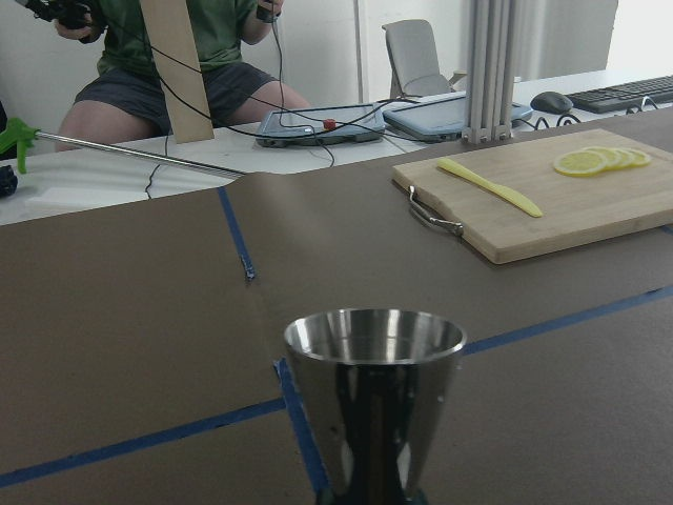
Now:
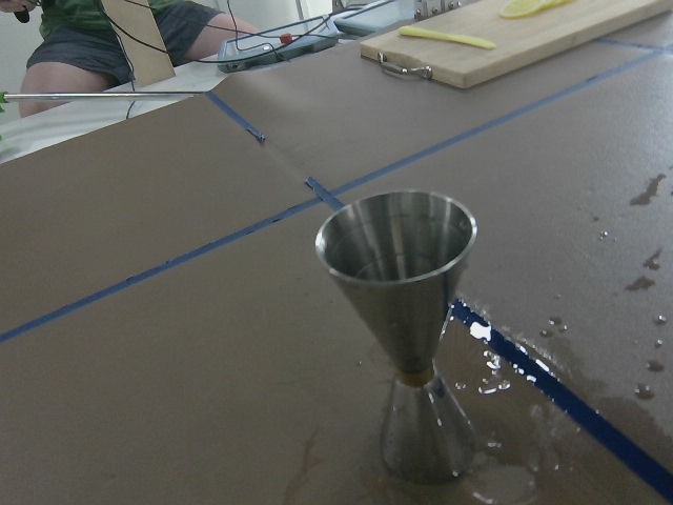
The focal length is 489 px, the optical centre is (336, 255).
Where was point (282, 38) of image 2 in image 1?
[325, 123]
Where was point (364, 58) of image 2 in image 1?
[394, 184]
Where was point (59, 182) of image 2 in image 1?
[22, 277]
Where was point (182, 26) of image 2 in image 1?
[234, 87]
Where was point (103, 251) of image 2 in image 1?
[13, 411]
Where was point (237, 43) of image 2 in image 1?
[281, 117]
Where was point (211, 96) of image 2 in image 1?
[222, 195]
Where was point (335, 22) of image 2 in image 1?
[384, 114]
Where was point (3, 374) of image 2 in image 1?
out of view
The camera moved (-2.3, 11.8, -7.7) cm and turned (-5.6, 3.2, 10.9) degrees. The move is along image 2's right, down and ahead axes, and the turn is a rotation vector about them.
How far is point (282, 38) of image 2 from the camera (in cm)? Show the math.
Match in image 1: (325, 123)
Lens distortion: small
Corrected for the turn = (325, 123) rotated by (5.6, -3.2, -10.9) degrees = (267, 77)
Disparity in y = 77 − 38 = 39 px
Pixels from centre = 77 − 255 = -178 px
Depth = (focal length × move down − pixels from centre × move ahead) ÷ disparity = (489 × 11.8 − (-178) × (-7.7)) ÷ 39 = (5770.2 − 1370.6) ÷ 39 = 4399.6 ÷ 39 = 112.8 cm
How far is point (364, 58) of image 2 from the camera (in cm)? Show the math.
Match in image 1: (394, 184)
Lens distortion: small
Corrected for the turn = (394, 184) rotated by (5.6, -3.2, -10.9) degrees = (348, 128)
Disparity in y = 128 − 58 = 70 px
Pixels from centre = 128 − 255 = -127 px
Depth = (focal length × move down − pixels from centre × move ahead) ÷ disparity = (489 × 11.8 − (-127) × (-7.7)) ÷ 70 = (5770.2 − 977.9) ÷ 70 = 4792.3 ÷ 70 = 68.5 cm
